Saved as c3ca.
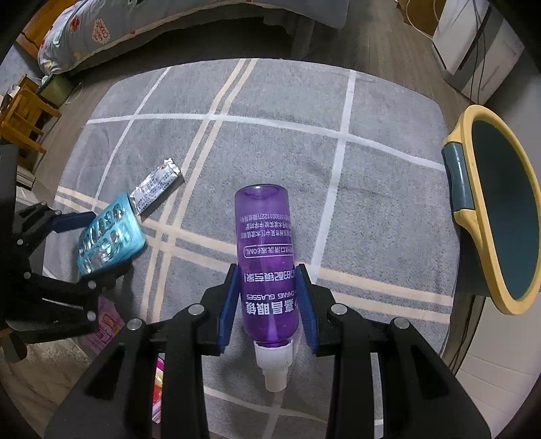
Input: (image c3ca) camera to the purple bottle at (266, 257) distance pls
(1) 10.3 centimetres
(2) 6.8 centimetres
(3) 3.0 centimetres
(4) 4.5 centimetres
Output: (1)
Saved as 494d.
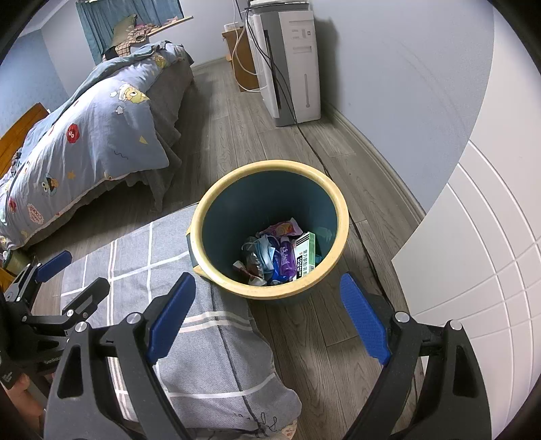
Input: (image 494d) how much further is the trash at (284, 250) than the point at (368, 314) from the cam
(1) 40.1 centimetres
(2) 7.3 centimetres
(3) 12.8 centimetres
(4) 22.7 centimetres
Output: (1)
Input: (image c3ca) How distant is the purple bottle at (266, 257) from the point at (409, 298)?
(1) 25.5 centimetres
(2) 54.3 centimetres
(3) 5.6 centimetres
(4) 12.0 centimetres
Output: (4)
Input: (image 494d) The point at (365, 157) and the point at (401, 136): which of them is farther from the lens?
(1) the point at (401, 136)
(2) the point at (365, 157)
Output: (2)
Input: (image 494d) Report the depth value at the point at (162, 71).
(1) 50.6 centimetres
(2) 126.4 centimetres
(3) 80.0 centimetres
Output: (3)
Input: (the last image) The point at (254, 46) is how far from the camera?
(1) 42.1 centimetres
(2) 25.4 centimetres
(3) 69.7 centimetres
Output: (3)
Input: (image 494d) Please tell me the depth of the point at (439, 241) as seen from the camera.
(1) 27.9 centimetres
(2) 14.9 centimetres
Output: (1)
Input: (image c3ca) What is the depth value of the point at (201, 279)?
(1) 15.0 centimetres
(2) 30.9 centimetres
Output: (1)
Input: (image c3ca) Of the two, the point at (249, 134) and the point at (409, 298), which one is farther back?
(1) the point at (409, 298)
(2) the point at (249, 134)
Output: (2)
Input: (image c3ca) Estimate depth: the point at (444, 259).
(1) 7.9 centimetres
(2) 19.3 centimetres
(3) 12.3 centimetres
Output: (3)
